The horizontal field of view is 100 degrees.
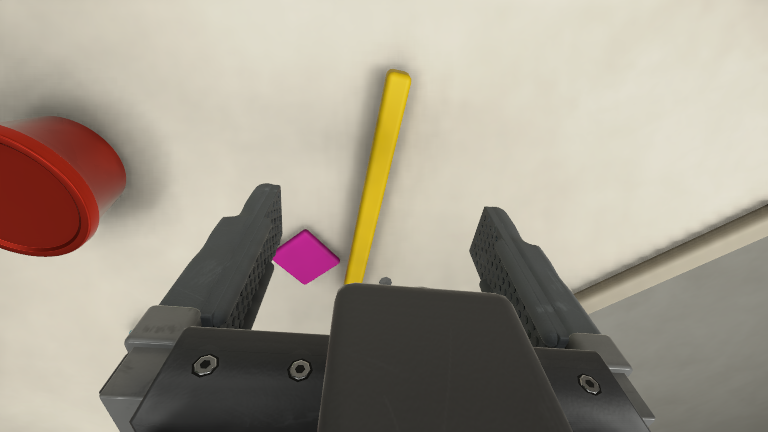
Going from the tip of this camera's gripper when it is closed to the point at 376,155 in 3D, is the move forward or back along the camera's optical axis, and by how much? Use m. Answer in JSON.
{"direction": "forward", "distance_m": 0.069}

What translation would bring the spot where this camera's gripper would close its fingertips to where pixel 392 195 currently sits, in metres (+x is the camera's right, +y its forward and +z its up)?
(0.008, 0.107, 0.019)

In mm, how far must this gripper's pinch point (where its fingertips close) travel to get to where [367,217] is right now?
97

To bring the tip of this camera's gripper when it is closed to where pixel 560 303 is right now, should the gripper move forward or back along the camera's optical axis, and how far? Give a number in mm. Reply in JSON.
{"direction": "back", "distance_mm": 55}

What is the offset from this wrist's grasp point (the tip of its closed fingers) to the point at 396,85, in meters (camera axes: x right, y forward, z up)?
(0.009, 0.044, 0.083)

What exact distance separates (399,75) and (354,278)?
0.172 m

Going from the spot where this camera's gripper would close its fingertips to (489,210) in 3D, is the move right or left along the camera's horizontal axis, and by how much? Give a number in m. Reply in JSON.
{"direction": "right", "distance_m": 0.050}

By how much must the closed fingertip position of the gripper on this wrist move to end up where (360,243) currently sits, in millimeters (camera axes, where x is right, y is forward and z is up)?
(-18, 110, -21)

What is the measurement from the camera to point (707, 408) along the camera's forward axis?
81.37 inches

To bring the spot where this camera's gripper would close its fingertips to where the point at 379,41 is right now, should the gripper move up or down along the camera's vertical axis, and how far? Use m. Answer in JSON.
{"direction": "up", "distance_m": 0.112}

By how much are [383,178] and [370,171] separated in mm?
11

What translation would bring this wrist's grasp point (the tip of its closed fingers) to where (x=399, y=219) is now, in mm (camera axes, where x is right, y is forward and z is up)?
(14, 120, -1)

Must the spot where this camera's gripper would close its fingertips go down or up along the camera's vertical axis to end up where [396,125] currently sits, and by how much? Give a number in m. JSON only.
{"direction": "up", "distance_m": 0.062}

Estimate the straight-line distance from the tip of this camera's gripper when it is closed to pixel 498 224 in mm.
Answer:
54

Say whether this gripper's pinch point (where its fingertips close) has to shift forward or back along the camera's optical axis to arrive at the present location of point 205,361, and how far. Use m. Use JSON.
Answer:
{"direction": "back", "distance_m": 0.096}

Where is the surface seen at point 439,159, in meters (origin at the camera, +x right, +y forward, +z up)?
(0.043, 0.250, 0.043)

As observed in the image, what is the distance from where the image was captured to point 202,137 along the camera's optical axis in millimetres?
234

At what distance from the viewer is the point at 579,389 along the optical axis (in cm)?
6.8

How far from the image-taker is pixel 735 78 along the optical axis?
0.224m
